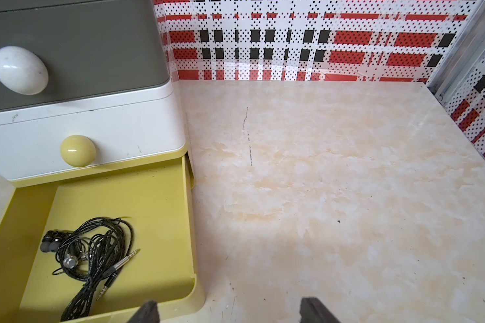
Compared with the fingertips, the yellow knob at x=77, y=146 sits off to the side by 143 millimetres to the left.
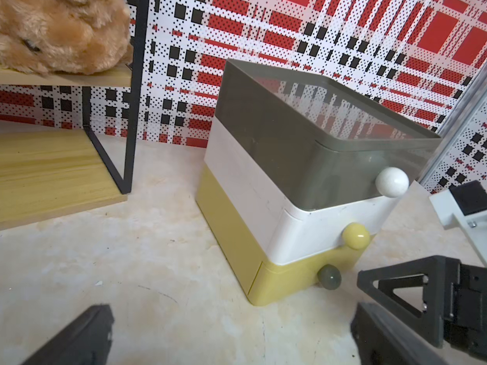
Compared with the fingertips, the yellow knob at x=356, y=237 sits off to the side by 139 millimetres to the right.
